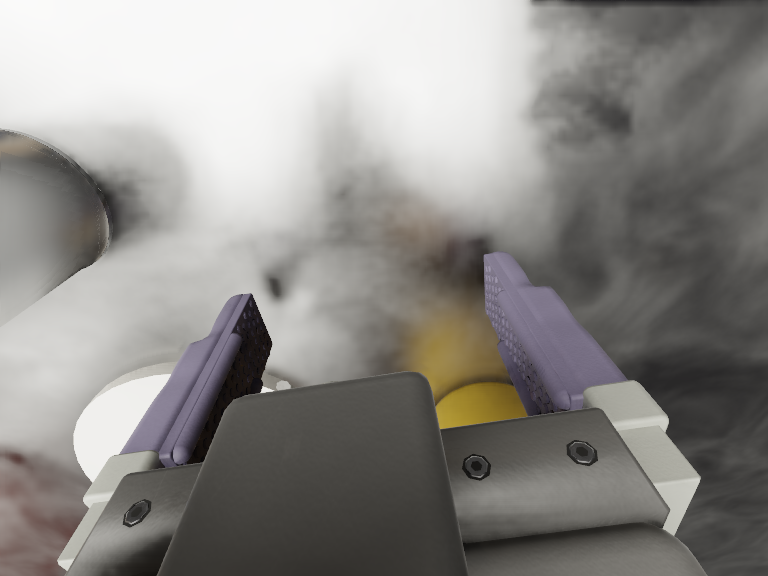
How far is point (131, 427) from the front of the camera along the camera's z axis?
0.668ft

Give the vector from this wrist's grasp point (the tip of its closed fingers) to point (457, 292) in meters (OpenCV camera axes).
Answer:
(0.040, -0.004, 0.018)

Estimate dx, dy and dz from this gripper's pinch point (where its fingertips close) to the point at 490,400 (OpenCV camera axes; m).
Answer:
(0.060, 0.052, 0.033)

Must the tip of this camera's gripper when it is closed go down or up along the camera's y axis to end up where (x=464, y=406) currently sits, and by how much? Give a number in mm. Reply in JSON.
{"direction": "down", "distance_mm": 56}

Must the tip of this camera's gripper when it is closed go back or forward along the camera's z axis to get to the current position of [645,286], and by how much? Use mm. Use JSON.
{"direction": "forward", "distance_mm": 20}

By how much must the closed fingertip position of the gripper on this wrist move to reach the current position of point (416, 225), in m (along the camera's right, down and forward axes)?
(0.019, -0.032, 0.000)

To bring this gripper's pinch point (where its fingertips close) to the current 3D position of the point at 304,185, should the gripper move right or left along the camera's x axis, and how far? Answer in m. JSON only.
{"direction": "left", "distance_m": 0.026}

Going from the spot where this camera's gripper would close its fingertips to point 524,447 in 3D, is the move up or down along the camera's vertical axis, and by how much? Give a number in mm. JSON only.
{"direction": "down", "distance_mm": 22}

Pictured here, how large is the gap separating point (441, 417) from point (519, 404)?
41mm

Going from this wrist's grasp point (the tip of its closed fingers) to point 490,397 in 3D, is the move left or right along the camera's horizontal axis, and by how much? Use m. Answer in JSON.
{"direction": "right", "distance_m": 0.060}

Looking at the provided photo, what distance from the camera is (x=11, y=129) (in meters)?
0.13

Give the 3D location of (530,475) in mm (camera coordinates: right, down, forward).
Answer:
(24, 31, 61)

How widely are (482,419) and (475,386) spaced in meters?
0.02

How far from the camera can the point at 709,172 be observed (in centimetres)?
15.1

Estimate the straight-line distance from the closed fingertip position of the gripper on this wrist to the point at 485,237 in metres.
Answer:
0.06

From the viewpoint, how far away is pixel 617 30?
0.410ft

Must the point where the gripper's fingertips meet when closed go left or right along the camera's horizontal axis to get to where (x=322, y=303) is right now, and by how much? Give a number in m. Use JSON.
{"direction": "left", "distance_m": 0.024}

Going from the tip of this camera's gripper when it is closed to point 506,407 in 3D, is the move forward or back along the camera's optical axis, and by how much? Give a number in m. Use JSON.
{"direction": "forward", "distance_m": 0.030}

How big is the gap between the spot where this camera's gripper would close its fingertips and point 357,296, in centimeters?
1.9
